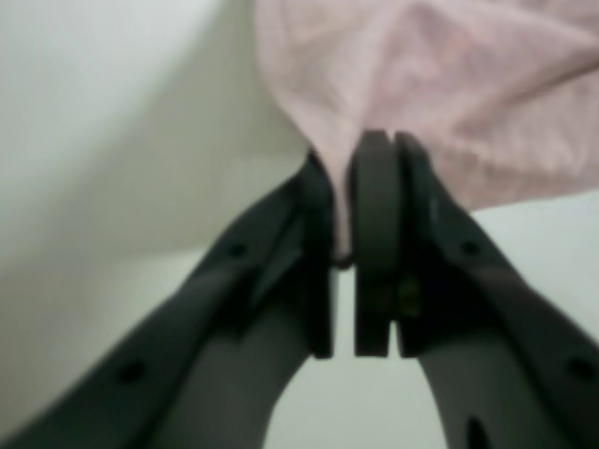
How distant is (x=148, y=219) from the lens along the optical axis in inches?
9.61

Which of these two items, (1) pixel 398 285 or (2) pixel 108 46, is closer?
(1) pixel 398 285

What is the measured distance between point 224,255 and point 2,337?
233mm

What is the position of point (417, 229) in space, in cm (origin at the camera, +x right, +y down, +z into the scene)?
(2.2, 0.1, 9.3)

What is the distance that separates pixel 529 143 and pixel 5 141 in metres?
0.233

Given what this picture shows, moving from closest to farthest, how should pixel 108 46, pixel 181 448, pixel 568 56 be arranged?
pixel 181 448 → pixel 568 56 → pixel 108 46

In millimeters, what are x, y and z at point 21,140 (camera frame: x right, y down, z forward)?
(-127, -39, 256)

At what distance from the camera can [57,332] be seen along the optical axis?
26.6 cm

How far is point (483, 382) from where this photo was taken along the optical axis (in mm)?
75

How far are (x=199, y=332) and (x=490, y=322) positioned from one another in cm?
4.0

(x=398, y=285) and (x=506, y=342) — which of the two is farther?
(x=398, y=285)

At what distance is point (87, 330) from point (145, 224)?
60 millimetres

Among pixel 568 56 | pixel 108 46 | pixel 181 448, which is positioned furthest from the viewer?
pixel 108 46

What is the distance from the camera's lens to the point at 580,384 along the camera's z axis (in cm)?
5.9

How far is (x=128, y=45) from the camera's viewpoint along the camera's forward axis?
23.6 centimetres

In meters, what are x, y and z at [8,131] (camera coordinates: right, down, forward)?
(-0.134, -0.044, 0.258)

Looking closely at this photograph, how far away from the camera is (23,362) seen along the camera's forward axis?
0.273 meters

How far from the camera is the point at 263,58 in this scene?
8.45 inches

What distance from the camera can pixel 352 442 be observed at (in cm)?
22.4

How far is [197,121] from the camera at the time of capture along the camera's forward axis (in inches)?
9.10

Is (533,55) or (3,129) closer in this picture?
(533,55)

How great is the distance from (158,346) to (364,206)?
43 millimetres
